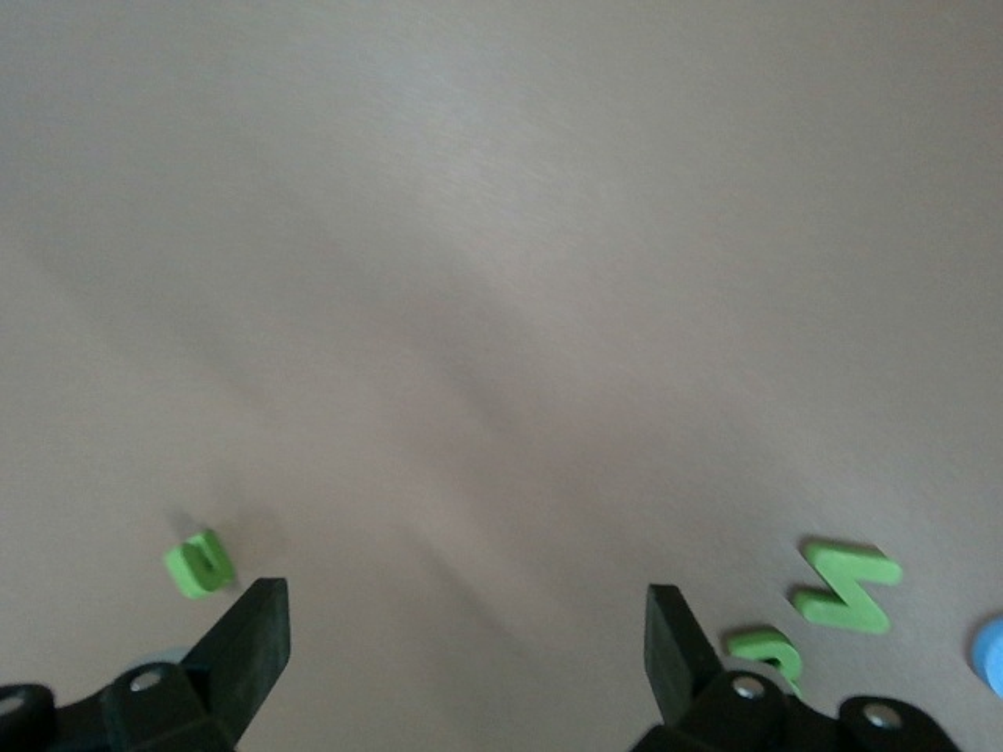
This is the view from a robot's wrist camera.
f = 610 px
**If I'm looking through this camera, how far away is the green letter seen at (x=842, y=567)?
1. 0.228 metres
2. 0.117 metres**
1.

